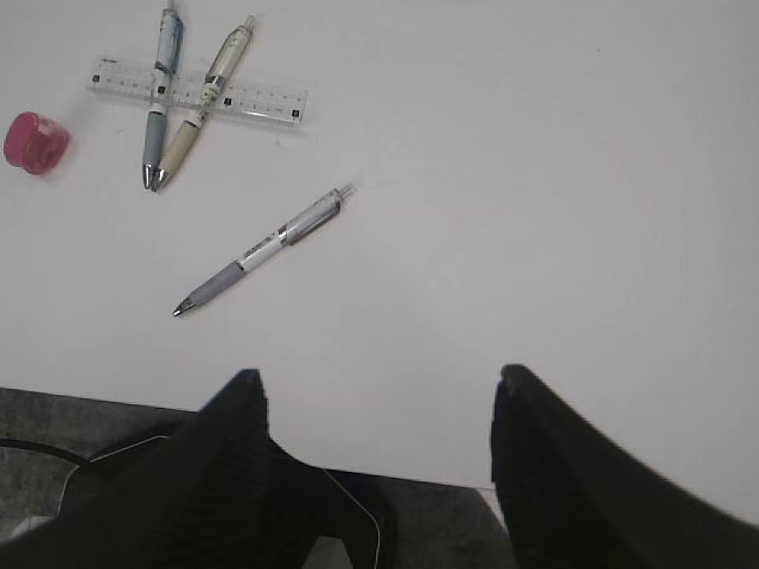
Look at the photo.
Query: The pink sharpener at pixel 36,145 sits on which side of the fingers, left or right? Answer in JSON.
Result: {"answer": "left"}
Query: The ruler at pixel 246,100, left or right of the fingertips, and how much, in millimeters? No need to be exact. Answer in JSON. Use signs: + is right.
Result: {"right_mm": -87}
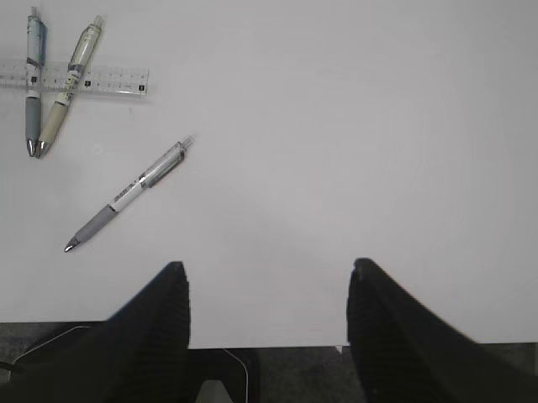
Query: The ruler at pixel 99,80 sits on which side of the fingers, left or right? Answer in JSON.
Result: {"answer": "left"}
Query: The grey pen at pixel 36,29, left or right of the fingertips, and how much, in millimeters? No need to be exact. Answer in JSON. Use signs: + is right.
Result: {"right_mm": -212}
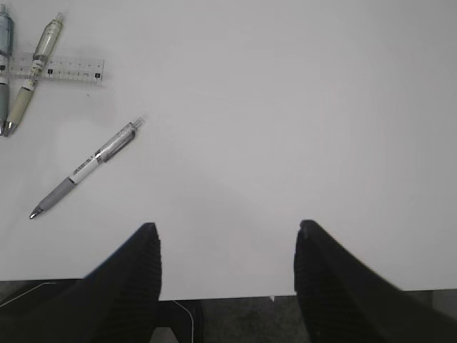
Query: The ruler at pixel 70,69 sits on which side of the fingers, left or right? Answer in JSON.
Result: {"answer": "left"}
Query: The grey pen at pixel 7,25, left or right of the fingertips, and how much, in millimeters? No need to be exact. Answer in JSON. Use signs: + is right.
Result: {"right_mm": -234}
